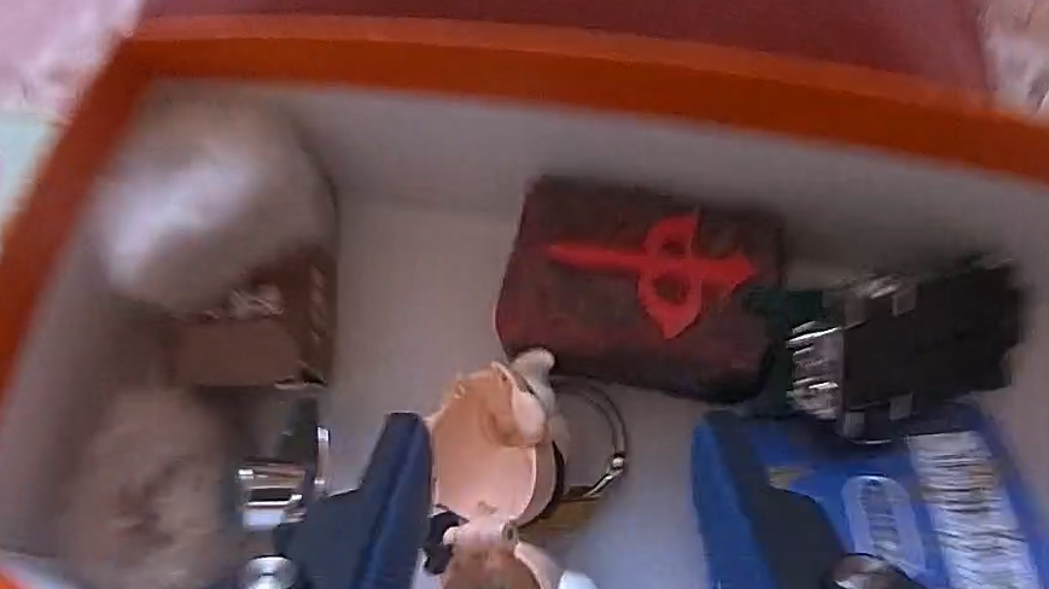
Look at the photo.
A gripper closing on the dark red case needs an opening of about 2.0 in.
